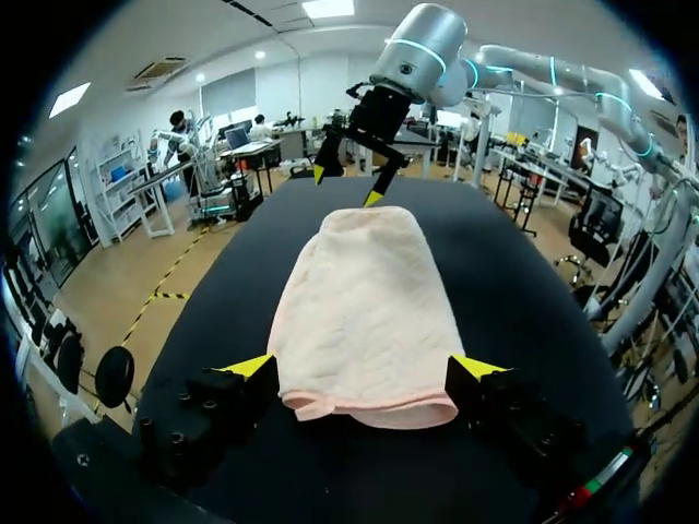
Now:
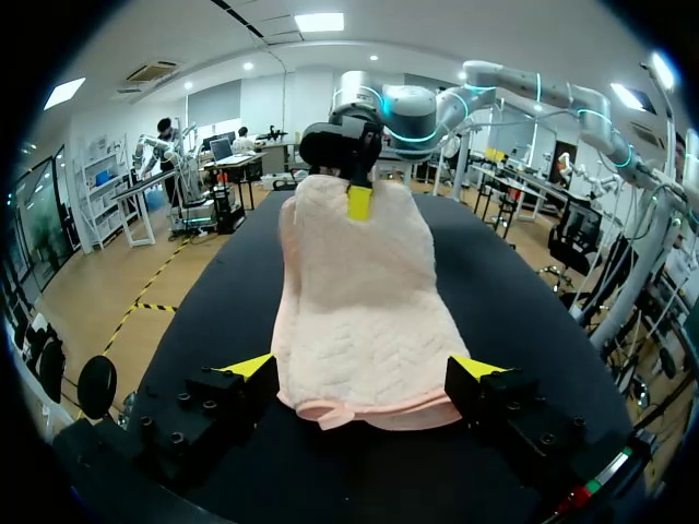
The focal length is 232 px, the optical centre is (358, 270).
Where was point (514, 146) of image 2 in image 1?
[536, 130]
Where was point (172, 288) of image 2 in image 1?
[190, 277]
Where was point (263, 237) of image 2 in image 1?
[270, 231]
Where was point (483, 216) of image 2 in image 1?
[504, 201]
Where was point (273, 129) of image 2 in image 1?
[290, 115]
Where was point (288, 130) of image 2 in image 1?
[306, 115]
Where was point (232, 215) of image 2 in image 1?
[250, 202]
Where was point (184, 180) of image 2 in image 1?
[201, 170]
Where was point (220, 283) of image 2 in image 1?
[229, 277]
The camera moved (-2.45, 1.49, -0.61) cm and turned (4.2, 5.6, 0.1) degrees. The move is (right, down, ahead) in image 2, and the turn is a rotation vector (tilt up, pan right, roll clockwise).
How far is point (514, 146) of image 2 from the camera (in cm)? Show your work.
In image 1: (536, 130)
Lens distortion: too large to triangulate
Estimated depth: about 364.5 cm
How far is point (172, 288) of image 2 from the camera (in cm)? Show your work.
In image 1: (190, 277)
Lens distortion: too large to triangulate
Estimated depth: about 130.8 cm
